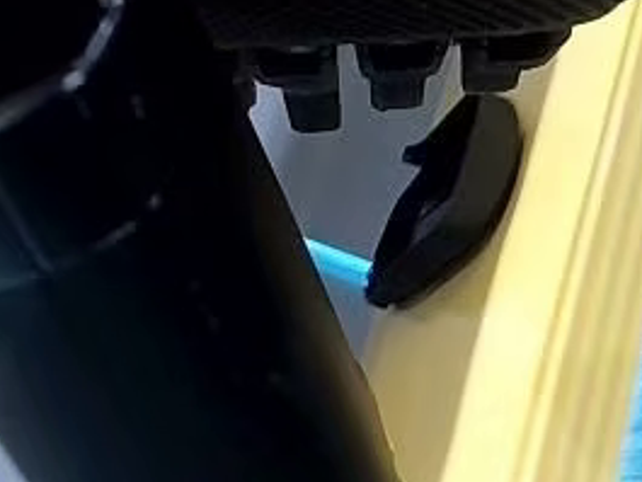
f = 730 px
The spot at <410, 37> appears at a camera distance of 80mm.
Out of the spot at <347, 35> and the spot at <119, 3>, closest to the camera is the spot at <119, 3>.
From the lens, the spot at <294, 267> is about 62mm away.
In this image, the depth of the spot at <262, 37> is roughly 78mm.
